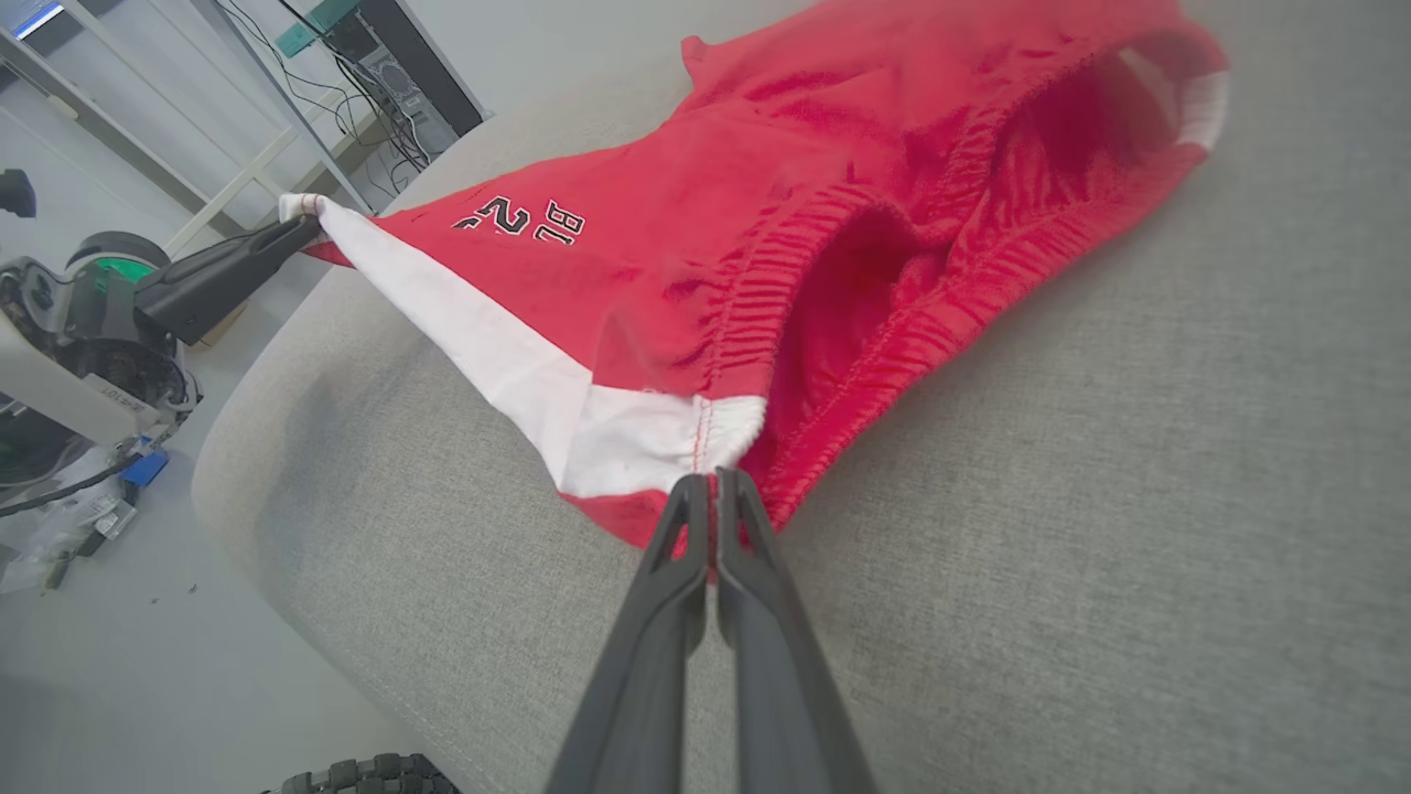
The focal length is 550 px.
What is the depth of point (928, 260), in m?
0.15
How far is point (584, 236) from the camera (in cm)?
24.6
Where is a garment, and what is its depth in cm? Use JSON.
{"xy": [825, 290], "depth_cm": 14.9}
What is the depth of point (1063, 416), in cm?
13.5
